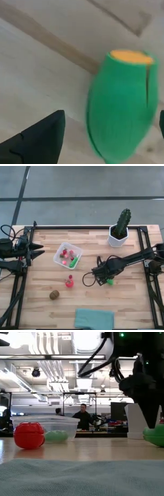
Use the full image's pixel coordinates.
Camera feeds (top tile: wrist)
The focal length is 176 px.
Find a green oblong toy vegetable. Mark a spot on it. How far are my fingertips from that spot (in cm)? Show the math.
Where the fingertips would meet: pixel (118, 117), depth ≈ 10.9 cm
Green oblong toy vegetable: pixel (123, 106), depth ≈ 10.9 cm
Ahead = object depth − fingertip depth = 10.9 − 10.9 = 0.0 cm
Right of the fingertips ≈ 0.3 cm
Down from the fingertips ≈ -0.7 cm
Straight-line distance = √(ahead² + right² + down²) = √(0.0² + 0.3² + (-0.7)²) = 0.8 cm
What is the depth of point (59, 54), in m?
0.138
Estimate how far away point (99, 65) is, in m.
0.141
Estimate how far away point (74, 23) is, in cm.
13.0
